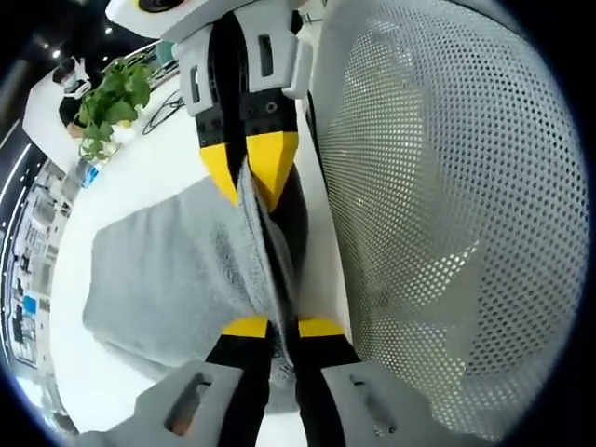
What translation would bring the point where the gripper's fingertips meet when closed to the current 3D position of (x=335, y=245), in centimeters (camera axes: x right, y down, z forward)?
(3.5, -3.6, 1.6)

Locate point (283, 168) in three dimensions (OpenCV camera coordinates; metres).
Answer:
(-0.004, -0.029, 0.097)

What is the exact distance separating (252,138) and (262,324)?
93 millimetres

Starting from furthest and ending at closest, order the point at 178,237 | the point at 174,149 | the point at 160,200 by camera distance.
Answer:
the point at 174,149, the point at 160,200, the point at 178,237

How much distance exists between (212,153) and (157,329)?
0.488 feet

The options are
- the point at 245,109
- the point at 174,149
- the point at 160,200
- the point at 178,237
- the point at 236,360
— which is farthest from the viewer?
the point at 174,149

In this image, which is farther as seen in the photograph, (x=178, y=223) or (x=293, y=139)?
(x=178, y=223)

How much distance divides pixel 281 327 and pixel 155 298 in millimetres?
128

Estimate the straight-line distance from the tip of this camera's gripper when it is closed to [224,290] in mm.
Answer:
43

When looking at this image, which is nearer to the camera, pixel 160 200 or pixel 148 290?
pixel 148 290

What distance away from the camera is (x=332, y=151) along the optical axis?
0.173m

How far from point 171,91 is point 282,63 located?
967mm

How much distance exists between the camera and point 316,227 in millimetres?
150

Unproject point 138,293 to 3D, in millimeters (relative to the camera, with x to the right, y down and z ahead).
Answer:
(-154, 68, 146)

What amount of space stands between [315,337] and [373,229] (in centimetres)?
8.5

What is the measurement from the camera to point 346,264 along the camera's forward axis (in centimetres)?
13.2

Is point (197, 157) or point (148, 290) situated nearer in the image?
point (148, 290)

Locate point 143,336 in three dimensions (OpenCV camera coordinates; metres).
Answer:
(-0.133, 0.100, 0.120)

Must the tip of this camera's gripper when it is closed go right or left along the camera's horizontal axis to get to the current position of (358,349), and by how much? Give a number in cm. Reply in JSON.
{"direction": "right", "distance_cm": 4.7}

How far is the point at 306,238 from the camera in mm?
148

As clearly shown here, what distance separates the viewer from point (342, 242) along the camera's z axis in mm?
141

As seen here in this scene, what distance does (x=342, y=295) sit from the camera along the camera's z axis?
12.3 centimetres

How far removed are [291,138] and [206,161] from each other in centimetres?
5.5

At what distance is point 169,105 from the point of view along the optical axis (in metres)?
0.479

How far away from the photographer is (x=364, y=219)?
0.138 m

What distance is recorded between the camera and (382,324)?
10.7 cm

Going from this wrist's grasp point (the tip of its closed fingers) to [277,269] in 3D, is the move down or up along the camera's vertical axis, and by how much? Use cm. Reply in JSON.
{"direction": "up", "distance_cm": 2.5}
